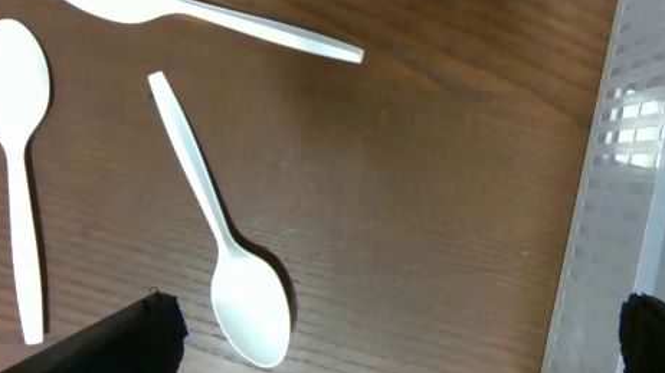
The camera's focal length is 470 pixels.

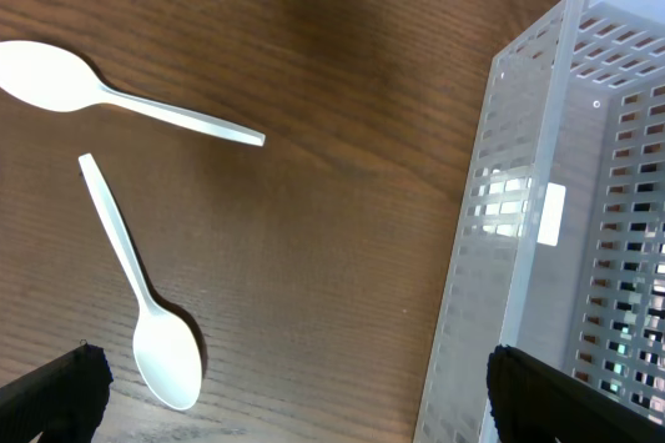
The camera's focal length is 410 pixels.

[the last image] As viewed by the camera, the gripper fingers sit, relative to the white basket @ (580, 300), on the left.
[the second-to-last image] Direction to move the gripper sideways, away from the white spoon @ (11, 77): right.
